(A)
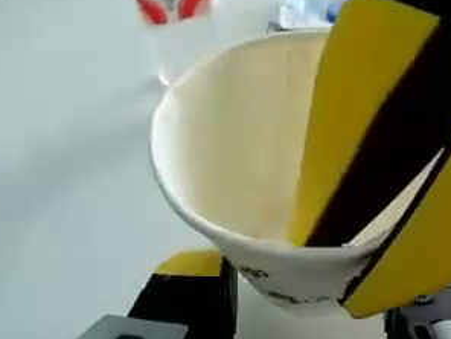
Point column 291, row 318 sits 13.3 cm from the camera.
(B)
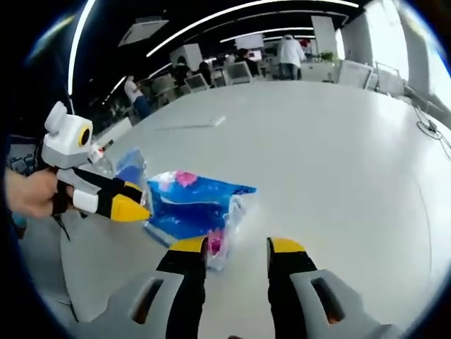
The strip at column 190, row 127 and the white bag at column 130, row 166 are 20.6 cm apart.
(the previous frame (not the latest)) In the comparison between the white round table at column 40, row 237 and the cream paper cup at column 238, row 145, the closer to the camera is the cream paper cup.
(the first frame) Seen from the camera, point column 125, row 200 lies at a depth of 18.9 cm.
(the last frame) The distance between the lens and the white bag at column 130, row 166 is 30.3 cm.
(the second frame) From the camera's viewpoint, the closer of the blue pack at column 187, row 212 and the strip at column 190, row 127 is the blue pack.
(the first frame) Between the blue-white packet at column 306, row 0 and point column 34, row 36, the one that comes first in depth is the blue-white packet at column 306, row 0.
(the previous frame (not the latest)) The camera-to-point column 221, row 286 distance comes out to 8.9 cm.
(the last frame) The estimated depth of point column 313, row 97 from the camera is 40.6 cm.
